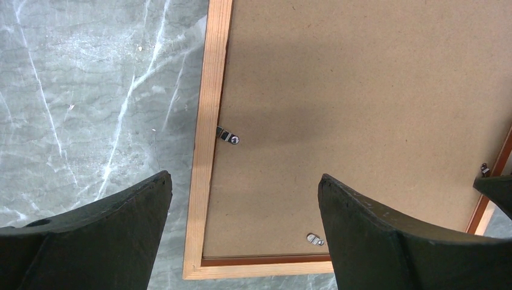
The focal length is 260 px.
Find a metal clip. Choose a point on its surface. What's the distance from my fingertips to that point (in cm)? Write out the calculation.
Where the fingertips would meet: pixel (244, 177), depth: about 14.9 cm
Metal clip: pixel (226, 136), depth: about 21.1 cm
Forward = object depth - fingertip depth = 21.1 - 14.9 = 6.2 cm
Right of the fingertips: about -1.7 cm
Down from the fingertips: about -2.6 cm
Straight-line distance = sqrt(forward^2 + right^2 + down^2) = sqrt(6.2^2 + (-1.7)^2 + (-2.6)^2) = 6.9 cm
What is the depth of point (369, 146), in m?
0.247
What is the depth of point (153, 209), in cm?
12.1
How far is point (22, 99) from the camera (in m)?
0.171
